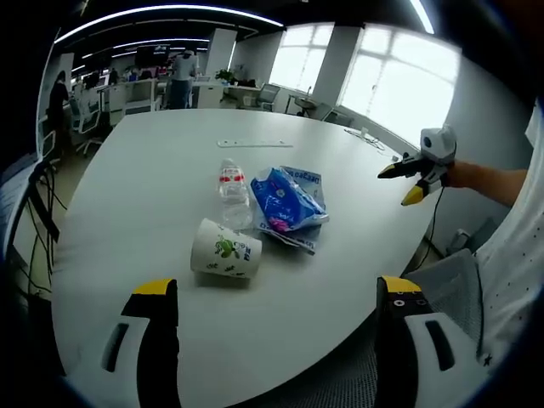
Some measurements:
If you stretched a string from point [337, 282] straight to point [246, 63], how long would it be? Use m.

6.663

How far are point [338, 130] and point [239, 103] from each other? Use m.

2.766

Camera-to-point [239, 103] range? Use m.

3.275

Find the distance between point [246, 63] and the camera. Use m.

4.693

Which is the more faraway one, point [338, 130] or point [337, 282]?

point [338, 130]

